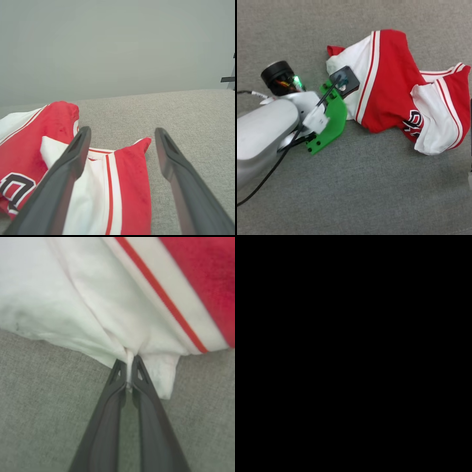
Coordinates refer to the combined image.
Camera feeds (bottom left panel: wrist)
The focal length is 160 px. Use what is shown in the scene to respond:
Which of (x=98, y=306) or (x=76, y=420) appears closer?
(x=98, y=306)

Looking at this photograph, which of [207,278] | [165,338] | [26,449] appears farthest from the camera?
[26,449]

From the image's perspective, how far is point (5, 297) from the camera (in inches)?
3.09

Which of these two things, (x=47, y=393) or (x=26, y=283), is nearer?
(x=26, y=283)

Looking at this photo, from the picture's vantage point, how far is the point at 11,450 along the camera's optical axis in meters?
0.115

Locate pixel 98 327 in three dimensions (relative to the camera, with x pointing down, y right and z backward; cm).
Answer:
(-1.4, -1.0, -8.5)

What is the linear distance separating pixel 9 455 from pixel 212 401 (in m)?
0.147

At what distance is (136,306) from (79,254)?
39mm

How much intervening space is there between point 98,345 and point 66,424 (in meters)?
0.062

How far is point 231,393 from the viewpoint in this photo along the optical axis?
0.105m

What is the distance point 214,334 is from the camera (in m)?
0.076

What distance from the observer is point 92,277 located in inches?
3.17

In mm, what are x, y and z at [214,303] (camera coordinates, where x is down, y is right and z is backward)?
(-23, 45, -70)

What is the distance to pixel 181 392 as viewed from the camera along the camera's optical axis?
4.19 inches

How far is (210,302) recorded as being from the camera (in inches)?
2.75

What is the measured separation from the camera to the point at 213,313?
0.072m

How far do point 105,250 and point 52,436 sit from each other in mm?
120

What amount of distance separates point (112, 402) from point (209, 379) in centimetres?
7.3

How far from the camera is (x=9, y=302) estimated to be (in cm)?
7.9

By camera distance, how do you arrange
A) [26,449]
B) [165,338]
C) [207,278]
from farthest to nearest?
[26,449]
[165,338]
[207,278]

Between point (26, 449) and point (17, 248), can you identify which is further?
point (26, 449)

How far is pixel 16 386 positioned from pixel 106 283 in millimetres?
97

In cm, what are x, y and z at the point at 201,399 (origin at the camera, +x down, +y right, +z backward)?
(3.1, 5.7, -10.6)
